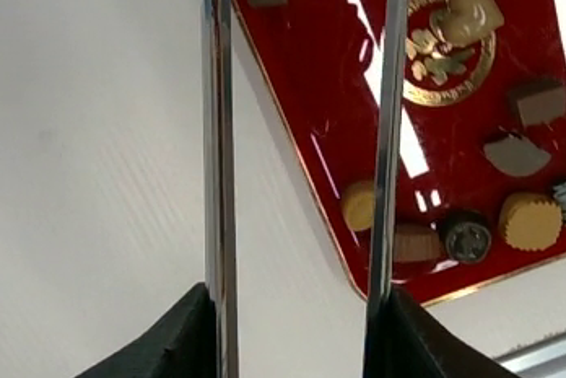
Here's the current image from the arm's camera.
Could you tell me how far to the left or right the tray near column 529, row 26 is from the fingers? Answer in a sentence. Measured sideways from the fingers, the position of the tray near column 529, row 26 is 10.9cm right.
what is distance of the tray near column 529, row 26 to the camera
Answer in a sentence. From the lens, the tray near column 529, row 26 is about 30.1cm away.
